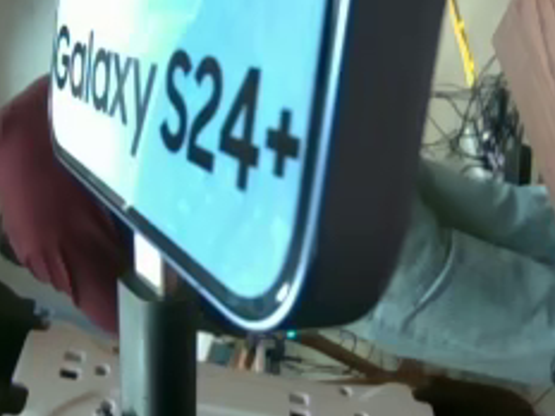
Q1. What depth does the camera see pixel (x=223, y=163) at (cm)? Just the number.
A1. 6.2

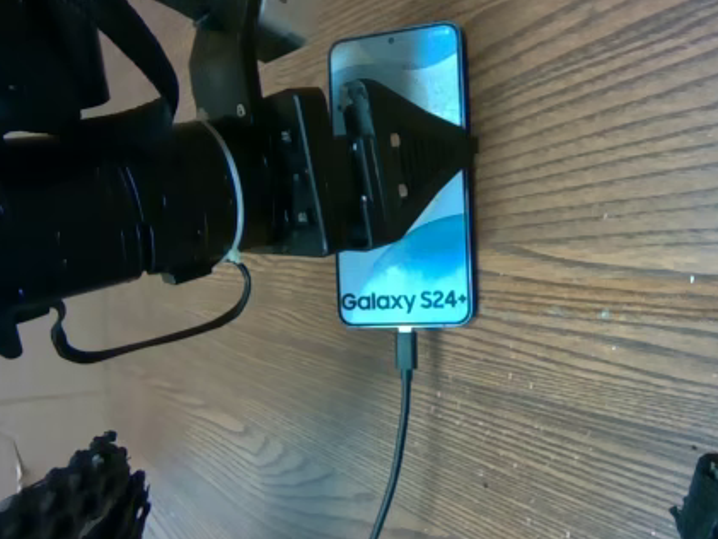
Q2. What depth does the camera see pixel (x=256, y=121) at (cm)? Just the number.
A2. 22.7

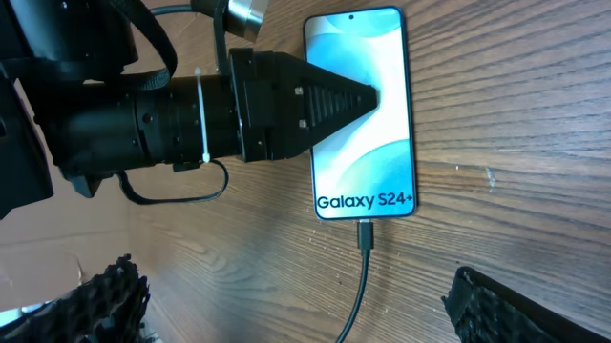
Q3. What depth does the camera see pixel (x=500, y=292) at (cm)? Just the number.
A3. 7.5

